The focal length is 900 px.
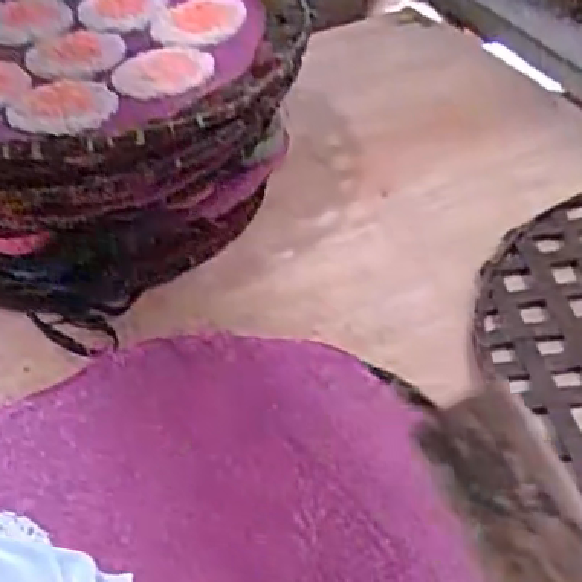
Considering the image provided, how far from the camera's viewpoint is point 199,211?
0.710 m

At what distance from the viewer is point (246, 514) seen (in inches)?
21.98

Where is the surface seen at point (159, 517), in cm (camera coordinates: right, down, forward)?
(-8.3, 14.3, 56.3)

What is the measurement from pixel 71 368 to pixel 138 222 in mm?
120

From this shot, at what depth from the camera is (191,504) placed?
56.7 centimetres

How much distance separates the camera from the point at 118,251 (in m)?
0.678

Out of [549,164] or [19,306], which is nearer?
[19,306]

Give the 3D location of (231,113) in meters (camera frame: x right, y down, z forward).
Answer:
(-0.044, -0.130, 0.669)

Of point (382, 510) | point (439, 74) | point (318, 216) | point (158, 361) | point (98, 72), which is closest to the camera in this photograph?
point (382, 510)

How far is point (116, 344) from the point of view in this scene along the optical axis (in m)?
0.675

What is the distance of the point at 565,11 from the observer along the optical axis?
47.79 inches

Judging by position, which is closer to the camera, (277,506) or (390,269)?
(277,506)

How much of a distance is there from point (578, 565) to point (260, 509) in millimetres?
391

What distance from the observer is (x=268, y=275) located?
0.729 meters

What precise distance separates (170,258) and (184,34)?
19.6cm

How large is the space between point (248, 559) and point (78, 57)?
436mm

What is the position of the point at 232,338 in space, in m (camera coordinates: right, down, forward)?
(-0.043, 0.035, 0.662)

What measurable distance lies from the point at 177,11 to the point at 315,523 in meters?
0.475

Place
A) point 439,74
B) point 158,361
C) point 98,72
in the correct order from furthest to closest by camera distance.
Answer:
point 439,74 > point 98,72 > point 158,361

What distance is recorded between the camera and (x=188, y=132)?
0.649 m

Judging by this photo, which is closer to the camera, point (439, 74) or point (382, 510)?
point (382, 510)

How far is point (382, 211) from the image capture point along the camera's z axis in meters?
0.811

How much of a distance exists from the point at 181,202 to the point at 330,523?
0.895 ft
